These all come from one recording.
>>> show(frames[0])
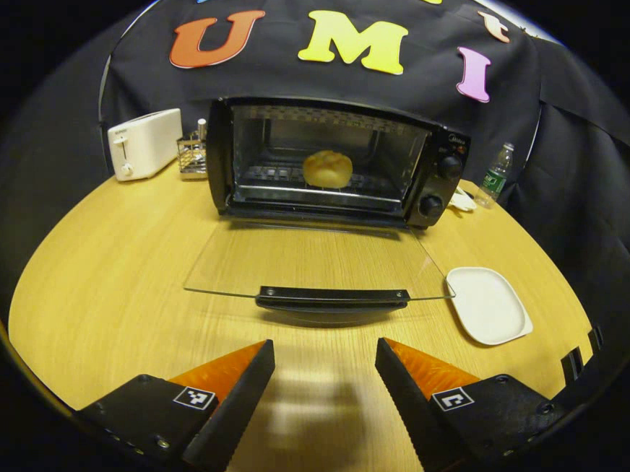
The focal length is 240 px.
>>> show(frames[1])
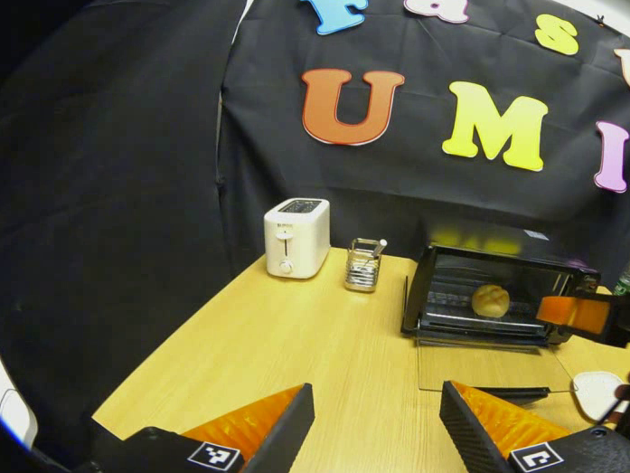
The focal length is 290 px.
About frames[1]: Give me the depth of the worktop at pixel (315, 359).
16.5 inches

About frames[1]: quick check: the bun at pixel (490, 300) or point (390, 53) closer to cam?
the bun at pixel (490, 300)

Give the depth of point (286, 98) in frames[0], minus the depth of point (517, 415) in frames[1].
5.7 inches

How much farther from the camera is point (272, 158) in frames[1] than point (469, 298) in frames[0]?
25.4 inches

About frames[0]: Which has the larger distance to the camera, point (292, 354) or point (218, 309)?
point (218, 309)

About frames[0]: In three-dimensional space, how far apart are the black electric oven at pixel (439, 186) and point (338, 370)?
11.5 inches

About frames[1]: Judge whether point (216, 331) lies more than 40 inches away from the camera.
no

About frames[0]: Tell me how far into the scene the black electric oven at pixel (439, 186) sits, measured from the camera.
11.4 inches

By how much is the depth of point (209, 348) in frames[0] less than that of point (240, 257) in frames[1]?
33.7 inches

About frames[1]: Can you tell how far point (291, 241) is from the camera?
24.6 inches

